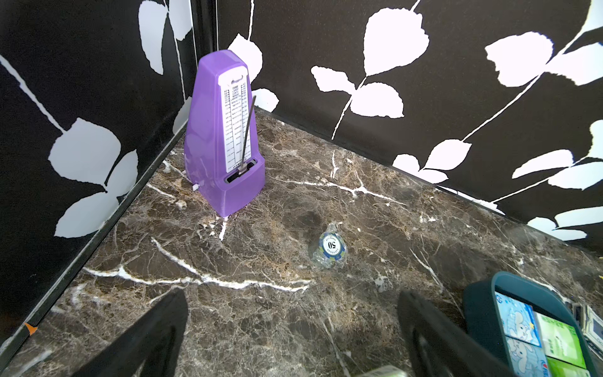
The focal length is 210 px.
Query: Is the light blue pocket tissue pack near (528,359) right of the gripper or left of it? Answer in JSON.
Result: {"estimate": "right"}
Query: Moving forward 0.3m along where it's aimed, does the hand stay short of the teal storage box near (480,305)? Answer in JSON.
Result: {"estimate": false}
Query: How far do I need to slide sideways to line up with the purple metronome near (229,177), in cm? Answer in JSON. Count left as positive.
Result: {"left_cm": 9.3}
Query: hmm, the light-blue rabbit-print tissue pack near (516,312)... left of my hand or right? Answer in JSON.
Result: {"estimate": "right"}
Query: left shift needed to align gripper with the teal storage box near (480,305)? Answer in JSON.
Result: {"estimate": false}
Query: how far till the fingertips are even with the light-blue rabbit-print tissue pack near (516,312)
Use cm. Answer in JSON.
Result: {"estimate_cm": 14.0}
